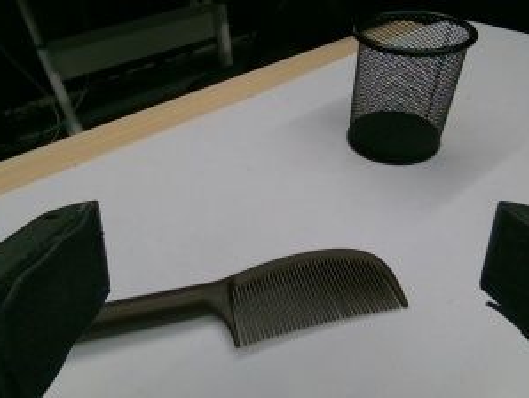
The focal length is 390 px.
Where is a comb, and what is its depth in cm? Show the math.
Pixel: (316, 288)
Edge pixels: (232, 276), (248, 344)
Span in the image = √((248 − 232)² + (344 − 276)²) = 70 px
Actual span ≈ 4.2 cm
Depth = focal length × actual span / span in the image = 390 × 4.2 / 70 = 23.4 cm
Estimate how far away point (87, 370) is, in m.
0.212
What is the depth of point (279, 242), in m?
0.274
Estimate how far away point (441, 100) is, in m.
0.296
